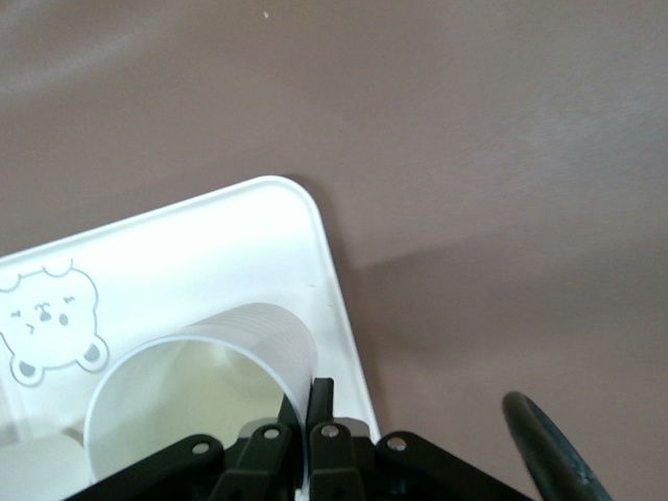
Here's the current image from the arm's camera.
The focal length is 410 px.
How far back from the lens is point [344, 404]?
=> 270 millimeters
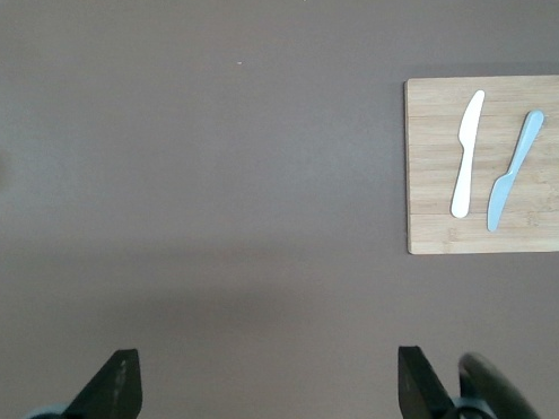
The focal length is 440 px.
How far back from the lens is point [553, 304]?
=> 589 millimeters
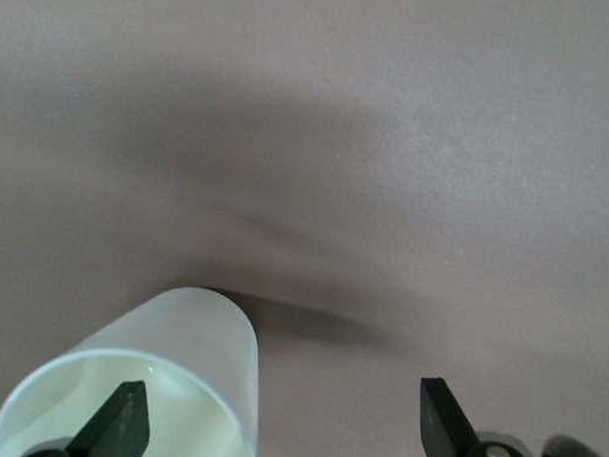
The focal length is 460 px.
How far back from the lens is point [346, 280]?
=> 200 millimeters
